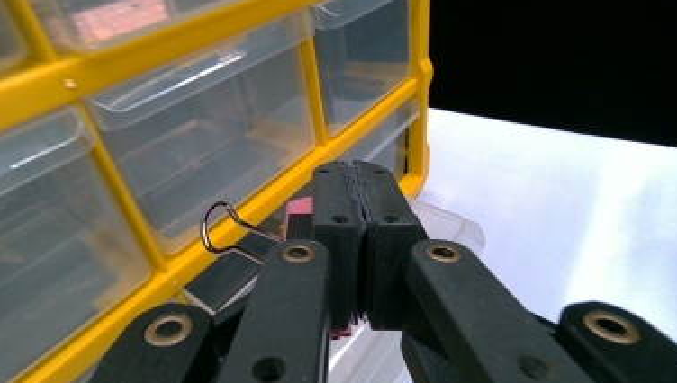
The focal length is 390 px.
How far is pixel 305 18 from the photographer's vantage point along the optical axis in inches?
7.61

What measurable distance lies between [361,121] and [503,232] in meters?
0.166

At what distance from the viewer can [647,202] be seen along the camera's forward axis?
0.358 m

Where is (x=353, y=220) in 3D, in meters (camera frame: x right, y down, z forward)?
(0.003, 0.006, 0.088)

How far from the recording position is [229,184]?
0.194 meters

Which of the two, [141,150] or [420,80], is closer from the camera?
[141,150]

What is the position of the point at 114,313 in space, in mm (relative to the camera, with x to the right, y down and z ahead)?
(-93, 51, 157)

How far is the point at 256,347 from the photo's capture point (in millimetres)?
54

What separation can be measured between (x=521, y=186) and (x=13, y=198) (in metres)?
0.393

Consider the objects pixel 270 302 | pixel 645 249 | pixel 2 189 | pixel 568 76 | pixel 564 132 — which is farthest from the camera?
pixel 568 76

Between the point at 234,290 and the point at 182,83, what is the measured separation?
10.4 centimetres

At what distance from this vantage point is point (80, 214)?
137 millimetres

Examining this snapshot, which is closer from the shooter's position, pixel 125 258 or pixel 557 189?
pixel 125 258

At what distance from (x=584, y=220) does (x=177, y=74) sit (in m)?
0.347

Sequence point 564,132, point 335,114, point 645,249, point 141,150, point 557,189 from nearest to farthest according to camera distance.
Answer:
point 141,150, point 335,114, point 645,249, point 557,189, point 564,132

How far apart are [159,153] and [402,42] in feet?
0.676

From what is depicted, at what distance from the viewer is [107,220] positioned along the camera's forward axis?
0.146 meters

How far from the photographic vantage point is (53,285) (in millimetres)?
136

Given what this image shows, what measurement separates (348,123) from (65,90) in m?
0.171

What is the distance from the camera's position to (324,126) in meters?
0.241

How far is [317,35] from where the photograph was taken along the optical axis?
213 millimetres

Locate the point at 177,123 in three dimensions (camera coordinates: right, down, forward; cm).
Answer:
(-6.7, -2.8, 16.0)
